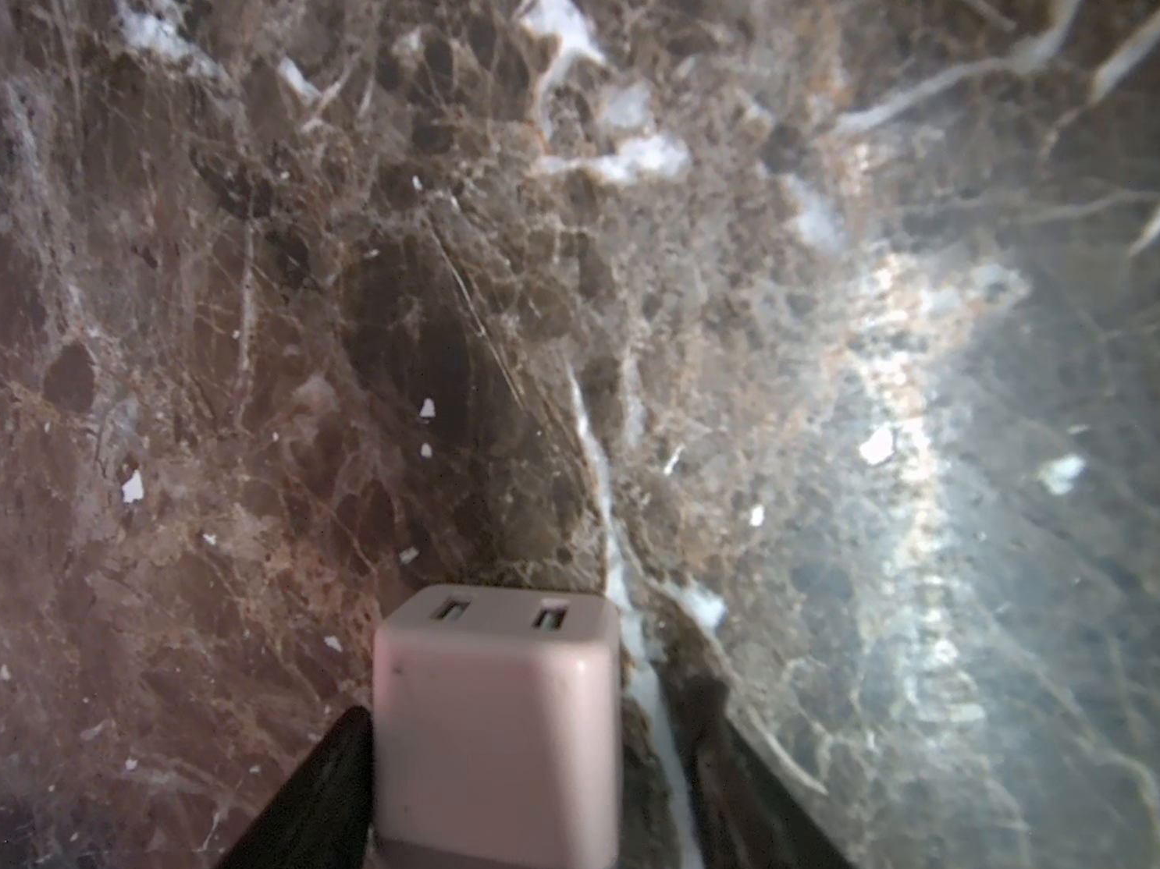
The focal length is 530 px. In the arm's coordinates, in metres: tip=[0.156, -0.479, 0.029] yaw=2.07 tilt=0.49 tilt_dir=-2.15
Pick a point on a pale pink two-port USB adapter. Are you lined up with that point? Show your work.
Pale pink two-port USB adapter: at (496, 709)
Spot straight below the gripper: (529, 732)
Gap right in the image ≈ -0.002 m
Gap up in the image ≈ 0.011 m
Image right, in the arm's axes = (cos(yaw), sin(yaw)) = (cos(2.07), sin(2.07)) = (-0.479, 0.878)
Image up, in the arm's axes = (-sin(yaw), cos(yaw)) = (-0.878, -0.479)
Move = gap right × image right + gap up × image up = -0.002 × (-0.479, 0.878) + 0.011 × (-0.878, -0.479) = (-0.009, -0.007) m
Goal = tip + move = (0.156, -0.479) + (-0.009, -0.007) = (0.147, -0.486) m
Length of the move = √((-0.009)² + (-0.007)²) = 0.011 m
Lined up (within 0.02 m)? 0.011 < 0.02, so yes
